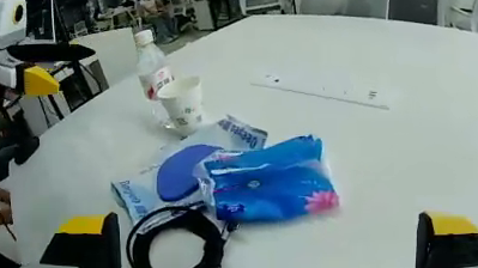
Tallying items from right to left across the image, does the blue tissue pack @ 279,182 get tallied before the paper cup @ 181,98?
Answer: Yes.
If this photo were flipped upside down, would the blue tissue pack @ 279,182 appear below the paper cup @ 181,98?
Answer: No.
